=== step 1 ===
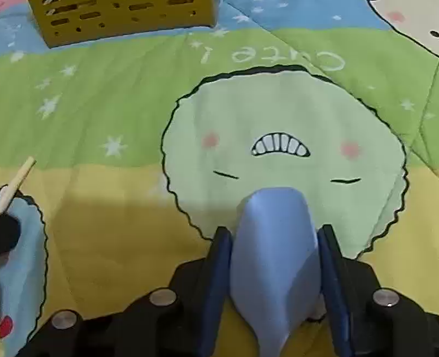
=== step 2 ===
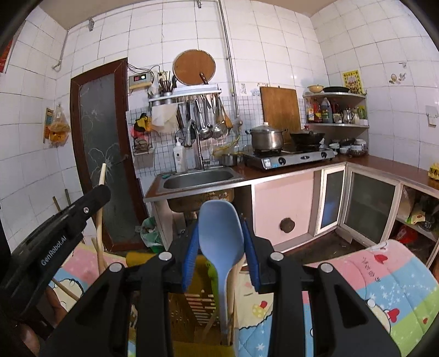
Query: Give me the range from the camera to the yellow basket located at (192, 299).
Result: It's roughly 17.0 centimeters from the lens.
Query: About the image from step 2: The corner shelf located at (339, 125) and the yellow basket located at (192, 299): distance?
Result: 178.7 centimeters
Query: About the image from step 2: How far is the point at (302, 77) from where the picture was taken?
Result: Estimated at 147.5 centimeters.
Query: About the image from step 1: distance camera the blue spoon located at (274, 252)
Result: It's about 10.8 centimeters away.
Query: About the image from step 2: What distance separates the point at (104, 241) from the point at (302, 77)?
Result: About 282.4 centimeters, straight-line.
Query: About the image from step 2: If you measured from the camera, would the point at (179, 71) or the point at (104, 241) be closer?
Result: It's the point at (179, 71).
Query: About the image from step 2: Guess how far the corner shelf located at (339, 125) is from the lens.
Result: I'd say 129.6 centimeters.
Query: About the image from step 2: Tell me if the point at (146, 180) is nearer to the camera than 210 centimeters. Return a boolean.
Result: true
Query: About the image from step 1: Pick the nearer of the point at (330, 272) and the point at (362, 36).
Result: the point at (330, 272)
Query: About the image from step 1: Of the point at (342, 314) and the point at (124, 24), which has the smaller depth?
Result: The point at (342, 314) is the nearer one.
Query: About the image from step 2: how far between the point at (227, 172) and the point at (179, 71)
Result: 96.3 centimeters
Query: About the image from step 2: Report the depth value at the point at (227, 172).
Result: The camera is 116.5 centimeters from the point at (227, 172).
